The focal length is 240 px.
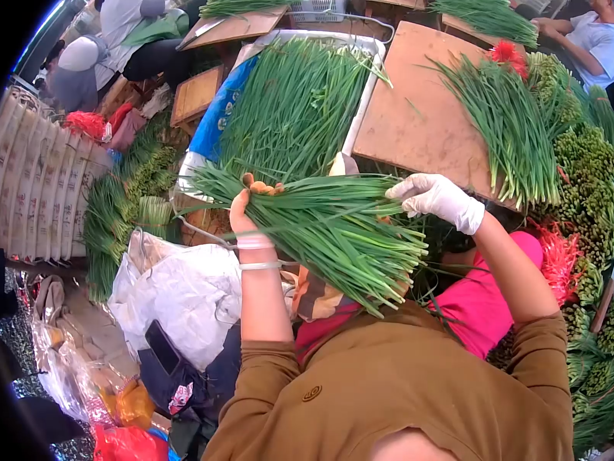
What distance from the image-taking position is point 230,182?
1.267 feet

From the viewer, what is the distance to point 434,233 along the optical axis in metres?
0.667

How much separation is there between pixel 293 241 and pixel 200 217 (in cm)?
75.0

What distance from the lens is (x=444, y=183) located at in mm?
282

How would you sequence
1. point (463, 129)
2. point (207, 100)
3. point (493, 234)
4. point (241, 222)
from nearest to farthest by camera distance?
point (493, 234)
point (241, 222)
point (463, 129)
point (207, 100)

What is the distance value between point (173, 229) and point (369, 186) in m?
0.872

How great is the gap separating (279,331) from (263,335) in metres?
0.027

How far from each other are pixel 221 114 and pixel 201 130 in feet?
0.291

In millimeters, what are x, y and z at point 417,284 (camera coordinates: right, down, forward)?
(285, 142, 552)

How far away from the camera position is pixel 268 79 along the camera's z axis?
25.54 inches

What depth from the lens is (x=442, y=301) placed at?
0.450 meters

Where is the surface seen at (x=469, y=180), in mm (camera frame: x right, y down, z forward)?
(356, -112, 423)

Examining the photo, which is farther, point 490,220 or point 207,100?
point 207,100

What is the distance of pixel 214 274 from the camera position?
52.5 centimetres

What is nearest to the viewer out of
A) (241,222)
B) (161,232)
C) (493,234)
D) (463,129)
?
(493,234)

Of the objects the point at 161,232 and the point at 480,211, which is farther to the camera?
the point at 161,232

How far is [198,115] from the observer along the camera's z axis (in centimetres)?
74.7

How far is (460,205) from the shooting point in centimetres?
26.3

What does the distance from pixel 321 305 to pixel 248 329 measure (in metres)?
0.132

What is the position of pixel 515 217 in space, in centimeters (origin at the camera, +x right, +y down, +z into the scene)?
(57.2, -3.8, 46.4)

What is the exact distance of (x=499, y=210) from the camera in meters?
0.534

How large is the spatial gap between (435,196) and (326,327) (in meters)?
0.298

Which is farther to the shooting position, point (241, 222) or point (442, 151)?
point (442, 151)
